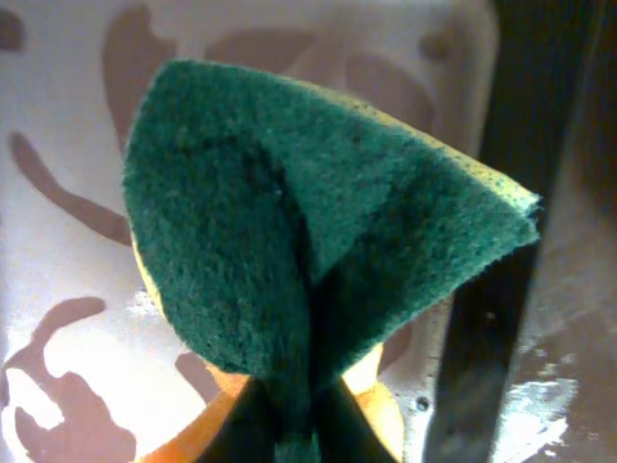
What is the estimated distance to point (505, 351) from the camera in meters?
0.152

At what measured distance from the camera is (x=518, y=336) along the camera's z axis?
151 mm

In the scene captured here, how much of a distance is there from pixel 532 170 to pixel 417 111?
1.65 inches

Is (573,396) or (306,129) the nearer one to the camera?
(306,129)

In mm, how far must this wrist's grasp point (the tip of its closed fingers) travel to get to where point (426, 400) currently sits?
79

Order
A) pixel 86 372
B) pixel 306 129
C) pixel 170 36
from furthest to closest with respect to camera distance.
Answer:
pixel 86 372 > pixel 170 36 > pixel 306 129

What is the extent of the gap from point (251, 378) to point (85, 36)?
0.118 m

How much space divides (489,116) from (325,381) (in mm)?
99

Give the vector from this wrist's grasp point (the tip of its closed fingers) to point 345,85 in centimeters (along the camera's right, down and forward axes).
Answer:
(1.4, -8.0, 3.7)

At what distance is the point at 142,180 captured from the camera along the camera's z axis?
0.084 m

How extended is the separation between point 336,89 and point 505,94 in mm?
53

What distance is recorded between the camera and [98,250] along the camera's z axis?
144mm

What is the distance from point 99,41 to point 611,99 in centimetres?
16.3

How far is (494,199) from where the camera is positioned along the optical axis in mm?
75

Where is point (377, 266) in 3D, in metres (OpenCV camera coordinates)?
(0.013, 0.007, 0.082)

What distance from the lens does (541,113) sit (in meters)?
0.131

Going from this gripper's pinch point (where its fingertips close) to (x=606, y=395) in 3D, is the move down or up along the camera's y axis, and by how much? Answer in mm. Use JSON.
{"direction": "down", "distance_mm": 28}

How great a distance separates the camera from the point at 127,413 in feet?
0.515

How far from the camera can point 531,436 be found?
6.34 inches

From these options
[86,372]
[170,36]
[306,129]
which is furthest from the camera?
[86,372]

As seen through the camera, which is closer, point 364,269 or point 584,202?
point 364,269

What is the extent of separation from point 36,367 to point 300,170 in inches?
5.40

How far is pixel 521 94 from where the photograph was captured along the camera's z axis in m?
0.130

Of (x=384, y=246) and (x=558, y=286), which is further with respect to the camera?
(x=558, y=286)

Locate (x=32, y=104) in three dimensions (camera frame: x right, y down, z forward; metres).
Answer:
(-0.090, -0.041, 0.133)

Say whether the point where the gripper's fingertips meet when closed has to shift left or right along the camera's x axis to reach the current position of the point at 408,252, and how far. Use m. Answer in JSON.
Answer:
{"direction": "right", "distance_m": 0.022}

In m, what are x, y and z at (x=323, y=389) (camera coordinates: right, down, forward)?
(0.003, 0.029, 0.077)
